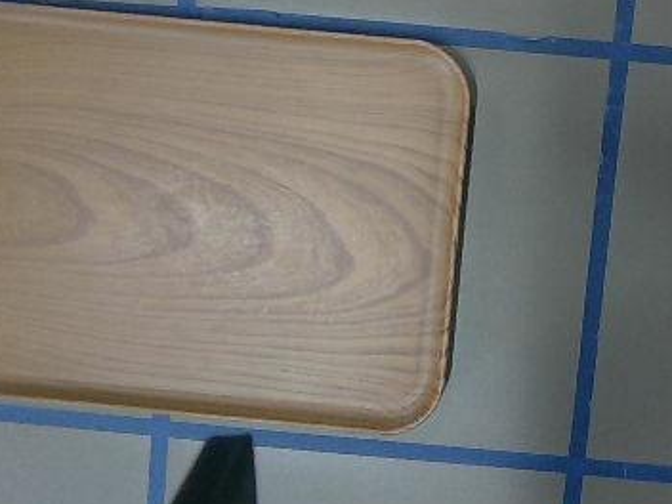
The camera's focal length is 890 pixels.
Camera distance of the tray @ (170,214)? Reply in plain English.
=> The image puts the tray @ (170,214) at a depth of 19.8 inches.
left/right distance from the fingertips to the tray @ (170,214)
Reply in plain English.
=> The arm's lateral step to align the jaws with the tray @ (170,214) is 6.8 inches to the left.
